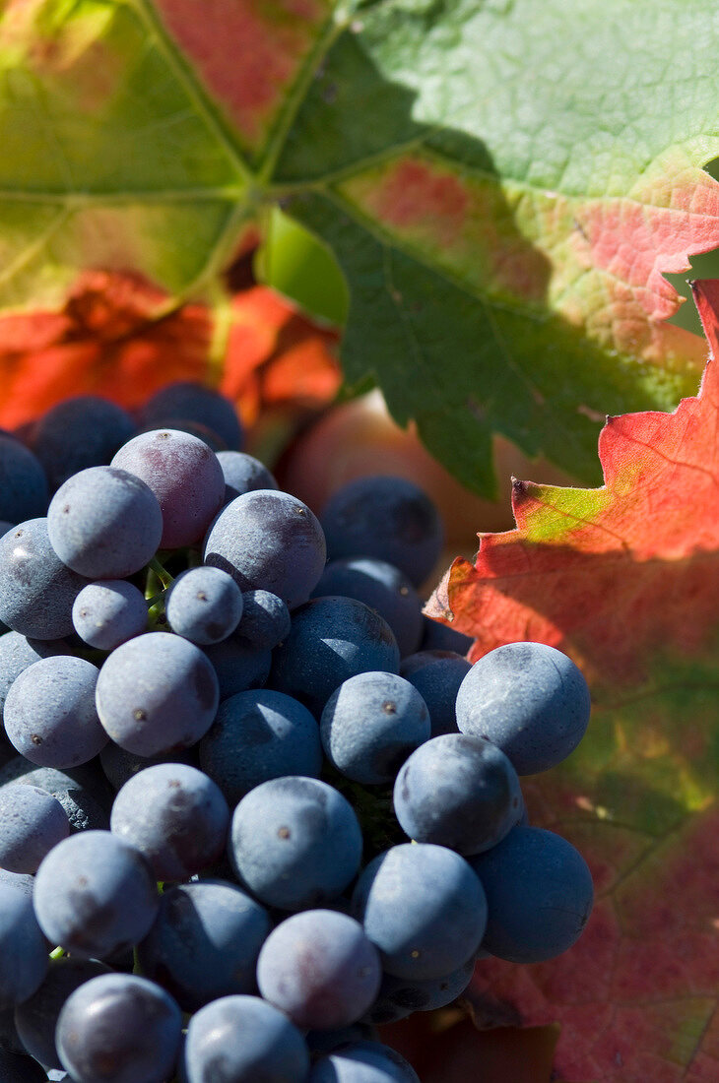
Input: 1 in of clearance, enough for the single grape at pixel (421, 909)? Reply YES or NO.
Output: YES
Input: How much is the width of the blue grape at pixel (525, 704)?
Output: around 0.6 in
Input: Give me the depth of the single grape at pixel (421, 909).
Output: around 6.2 in
Input: Give the depth of the blue grape at pixel (525, 704) relative to the camera.
Output: around 6.7 in
